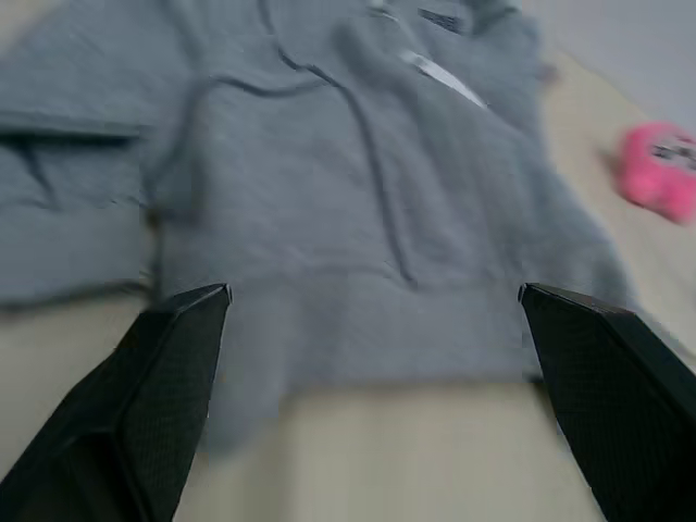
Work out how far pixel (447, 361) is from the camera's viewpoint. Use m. Approx. 0.199 meters.
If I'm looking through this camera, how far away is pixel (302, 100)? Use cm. Approx. 24.4 centimeters.
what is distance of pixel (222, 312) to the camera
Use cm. Approx. 9.8 centimeters.
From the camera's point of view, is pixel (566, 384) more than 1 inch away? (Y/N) Y.
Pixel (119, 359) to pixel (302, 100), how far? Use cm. Approx. 20.9 centimeters.
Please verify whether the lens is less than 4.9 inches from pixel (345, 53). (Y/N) N.
